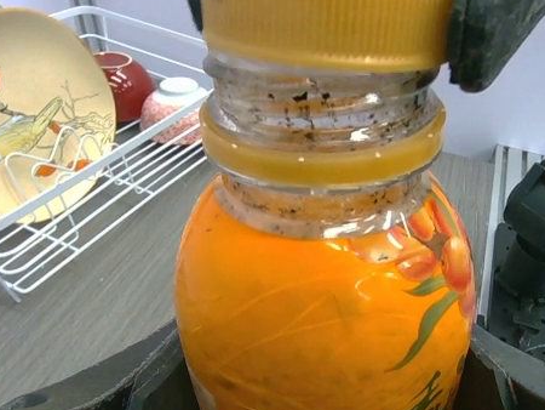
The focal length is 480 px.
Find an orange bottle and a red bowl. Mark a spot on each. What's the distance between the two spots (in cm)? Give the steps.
Orange bottle: at (326, 291), depth ≈ 7.4 cm
Red bowl: at (130, 81), depth ≈ 63.4 cm
Gap in the image plane ≈ 36.4 cm
Depth gap = 63.4 - 7.4 = 56.0 cm
Distance = sqrt(gap in the image plane^2 + depth gap^2) = sqrt(36.4^2 + 56.0^2) = 66.8 cm
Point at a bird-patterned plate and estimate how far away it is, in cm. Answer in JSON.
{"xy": [29, 94], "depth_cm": 46.6}
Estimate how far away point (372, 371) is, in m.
0.080
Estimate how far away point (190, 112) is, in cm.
59.8
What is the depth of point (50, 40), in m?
0.461
